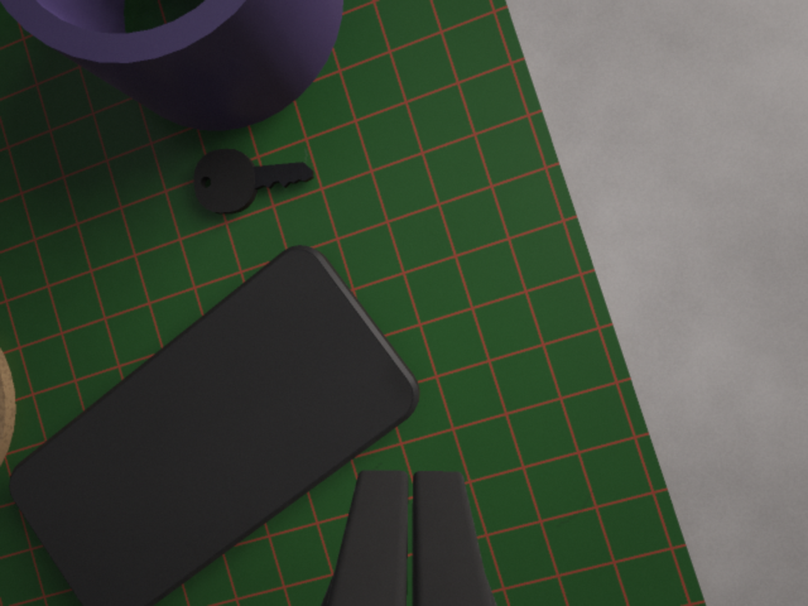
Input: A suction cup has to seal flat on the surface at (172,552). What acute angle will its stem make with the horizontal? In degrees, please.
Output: 90
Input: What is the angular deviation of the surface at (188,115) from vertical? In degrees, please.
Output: 0
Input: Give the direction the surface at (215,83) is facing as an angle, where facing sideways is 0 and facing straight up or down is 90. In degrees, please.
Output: 0
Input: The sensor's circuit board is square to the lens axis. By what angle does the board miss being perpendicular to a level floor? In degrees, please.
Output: 83
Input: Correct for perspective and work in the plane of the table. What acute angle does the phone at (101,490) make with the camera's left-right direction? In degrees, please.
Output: 37
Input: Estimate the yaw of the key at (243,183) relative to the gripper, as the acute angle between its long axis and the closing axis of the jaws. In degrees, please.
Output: 4
